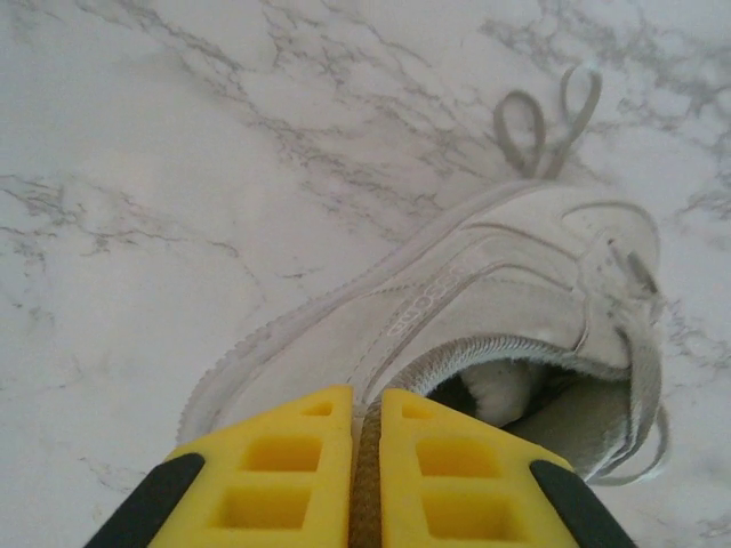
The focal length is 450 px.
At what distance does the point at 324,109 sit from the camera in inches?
10.84

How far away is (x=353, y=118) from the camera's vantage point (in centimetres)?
27.9

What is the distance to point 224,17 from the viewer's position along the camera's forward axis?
268 mm

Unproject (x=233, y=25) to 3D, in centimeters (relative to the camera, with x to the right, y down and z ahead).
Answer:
(-7.9, -14.9, 26.9)

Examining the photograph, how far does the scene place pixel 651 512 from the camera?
0.29m

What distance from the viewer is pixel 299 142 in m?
0.27

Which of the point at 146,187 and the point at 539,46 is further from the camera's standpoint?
the point at 539,46

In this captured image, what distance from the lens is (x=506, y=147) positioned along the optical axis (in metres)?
0.30

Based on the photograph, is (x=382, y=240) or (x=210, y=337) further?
(x=382, y=240)

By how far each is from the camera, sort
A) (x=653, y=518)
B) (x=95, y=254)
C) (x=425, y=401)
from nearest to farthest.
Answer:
(x=425, y=401), (x=95, y=254), (x=653, y=518)

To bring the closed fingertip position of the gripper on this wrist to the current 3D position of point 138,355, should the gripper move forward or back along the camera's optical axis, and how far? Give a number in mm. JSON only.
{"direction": "forward", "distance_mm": 141}

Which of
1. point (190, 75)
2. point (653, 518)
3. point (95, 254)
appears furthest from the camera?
point (653, 518)

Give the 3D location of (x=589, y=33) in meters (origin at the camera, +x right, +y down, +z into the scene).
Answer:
(0.167, -0.176, 0.327)

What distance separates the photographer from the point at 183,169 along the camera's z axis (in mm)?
252

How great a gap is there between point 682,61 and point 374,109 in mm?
256

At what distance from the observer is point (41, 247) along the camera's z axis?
232mm

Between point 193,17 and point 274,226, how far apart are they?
0.443ft

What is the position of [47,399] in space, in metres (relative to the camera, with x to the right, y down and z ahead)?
(-0.161, 0.064, 0.224)

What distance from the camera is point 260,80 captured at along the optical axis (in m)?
0.27

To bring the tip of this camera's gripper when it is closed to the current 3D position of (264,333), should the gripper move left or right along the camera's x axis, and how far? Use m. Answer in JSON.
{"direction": "left", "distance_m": 0.055}

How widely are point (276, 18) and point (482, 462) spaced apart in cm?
28.9

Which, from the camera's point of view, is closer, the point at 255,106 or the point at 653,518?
the point at 255,106

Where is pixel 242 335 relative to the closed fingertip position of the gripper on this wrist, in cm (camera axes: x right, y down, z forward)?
(-6.9, 0.5, 15.4)

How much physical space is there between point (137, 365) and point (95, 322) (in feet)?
0.10

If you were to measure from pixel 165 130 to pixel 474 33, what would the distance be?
214 mm

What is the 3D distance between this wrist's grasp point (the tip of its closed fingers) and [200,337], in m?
0.17

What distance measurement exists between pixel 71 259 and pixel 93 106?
86 mm
